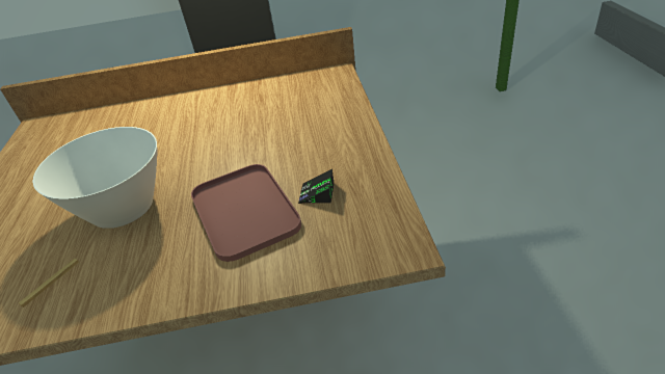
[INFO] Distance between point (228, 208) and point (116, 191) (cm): 21.5
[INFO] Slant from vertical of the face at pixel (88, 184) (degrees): 24
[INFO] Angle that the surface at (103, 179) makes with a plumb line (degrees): 24
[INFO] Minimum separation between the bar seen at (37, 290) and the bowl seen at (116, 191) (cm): 7.9
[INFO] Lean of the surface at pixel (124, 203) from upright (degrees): 23
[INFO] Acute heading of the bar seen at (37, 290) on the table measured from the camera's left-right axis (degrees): 59
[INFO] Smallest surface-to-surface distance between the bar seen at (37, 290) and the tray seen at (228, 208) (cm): 24.1
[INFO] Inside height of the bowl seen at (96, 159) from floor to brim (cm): 12.1
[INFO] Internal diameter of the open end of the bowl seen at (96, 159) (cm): 23.7
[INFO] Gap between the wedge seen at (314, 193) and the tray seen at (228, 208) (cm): 1.6
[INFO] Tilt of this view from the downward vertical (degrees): 51
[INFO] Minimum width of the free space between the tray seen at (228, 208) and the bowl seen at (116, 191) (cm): 7.7
